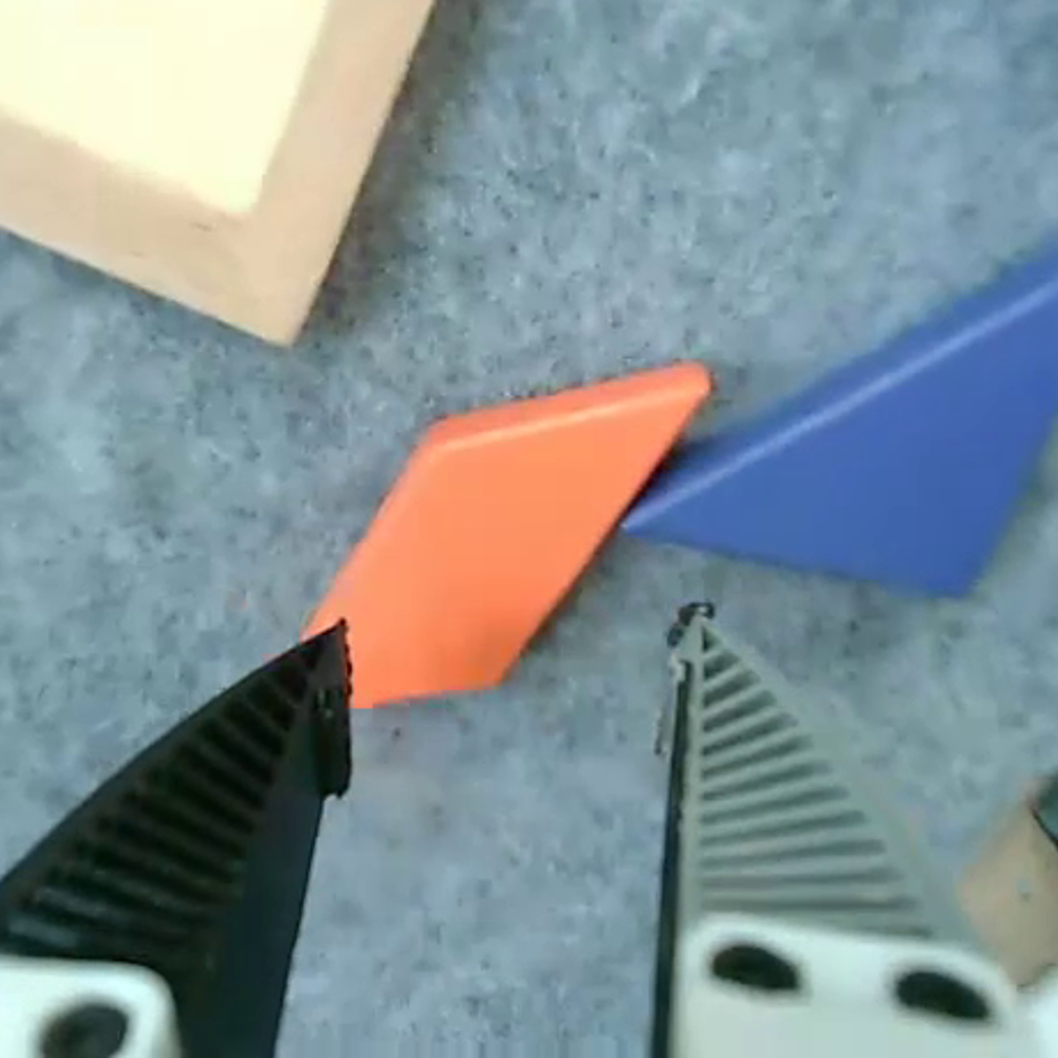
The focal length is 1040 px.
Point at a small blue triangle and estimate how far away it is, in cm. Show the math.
Pixel: (886, 472)
Edge pixels: (861, 358), (979, 574)
Size in the image = sqrt((979 - 861)**2 + (574 - 358)**2) = 246 px
Real size ~ 3.2 cm
Depth = focal length * real size / size in the image = 1040 * 3.2 / 246 = 13.5 cm
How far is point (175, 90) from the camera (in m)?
0.12
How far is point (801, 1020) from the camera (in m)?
0.07
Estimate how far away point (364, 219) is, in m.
0.12
